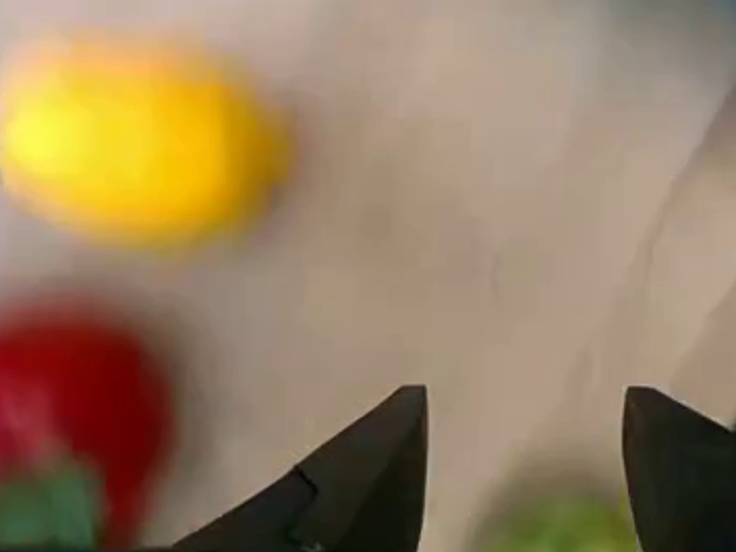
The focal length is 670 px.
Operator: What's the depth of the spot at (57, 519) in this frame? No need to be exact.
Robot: around 18 cm
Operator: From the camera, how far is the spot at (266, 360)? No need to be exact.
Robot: around 24 cm
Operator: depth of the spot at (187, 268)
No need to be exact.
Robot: around 23 cm
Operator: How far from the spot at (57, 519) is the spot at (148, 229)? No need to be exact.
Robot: around 8 cm
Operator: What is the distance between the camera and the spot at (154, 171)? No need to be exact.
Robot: around 18 cm
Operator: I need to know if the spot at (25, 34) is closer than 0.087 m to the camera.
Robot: no
